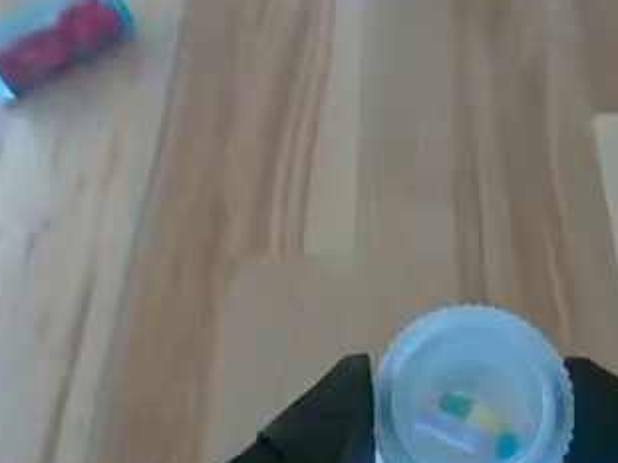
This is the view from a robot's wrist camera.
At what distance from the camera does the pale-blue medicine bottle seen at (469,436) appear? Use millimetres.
95 millimetres.
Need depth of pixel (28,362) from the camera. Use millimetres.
I'd estimate 222 millimetres.
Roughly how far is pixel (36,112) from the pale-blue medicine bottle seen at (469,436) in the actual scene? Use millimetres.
Just about 237 millimetres.
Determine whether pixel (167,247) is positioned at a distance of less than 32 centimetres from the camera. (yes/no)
Yes
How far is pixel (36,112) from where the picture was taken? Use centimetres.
About 27.8 centimetres from the camera.
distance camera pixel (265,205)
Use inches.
Estimated at 9.3 inches.
